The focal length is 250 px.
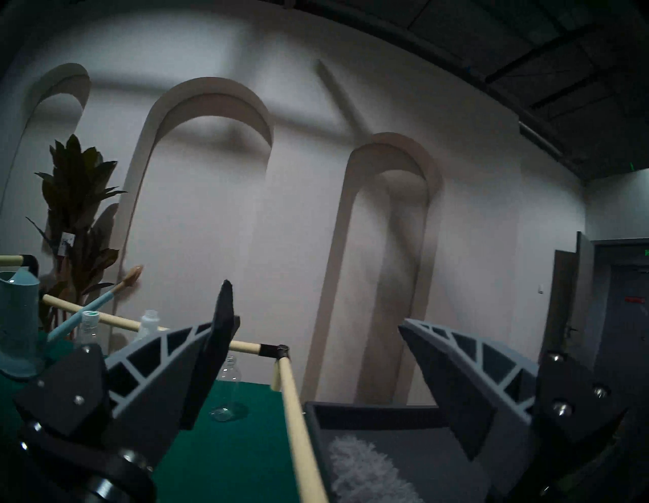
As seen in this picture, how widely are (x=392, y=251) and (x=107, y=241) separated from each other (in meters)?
1.90

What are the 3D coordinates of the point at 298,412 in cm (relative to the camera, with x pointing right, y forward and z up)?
(-3.7, 38.0, -26.3)

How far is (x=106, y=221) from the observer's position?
49.41 inches

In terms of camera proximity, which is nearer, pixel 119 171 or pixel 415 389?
pixel 119 171

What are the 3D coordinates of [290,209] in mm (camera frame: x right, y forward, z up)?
(-191, 1523, 259)

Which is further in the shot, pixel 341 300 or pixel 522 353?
pixel 522 353

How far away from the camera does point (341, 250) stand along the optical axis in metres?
1.81

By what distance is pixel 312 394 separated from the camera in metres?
1.71

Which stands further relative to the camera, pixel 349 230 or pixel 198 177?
pixel 349 230

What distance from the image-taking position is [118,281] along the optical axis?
1.43 meters

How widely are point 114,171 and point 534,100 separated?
4.75 metres

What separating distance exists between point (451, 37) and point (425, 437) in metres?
3.27

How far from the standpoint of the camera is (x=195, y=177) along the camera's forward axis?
1571mm

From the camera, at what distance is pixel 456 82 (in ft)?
6.31

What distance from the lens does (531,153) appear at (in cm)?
247.2

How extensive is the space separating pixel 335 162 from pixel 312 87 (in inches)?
21.73

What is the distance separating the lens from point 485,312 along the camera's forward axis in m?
1.88
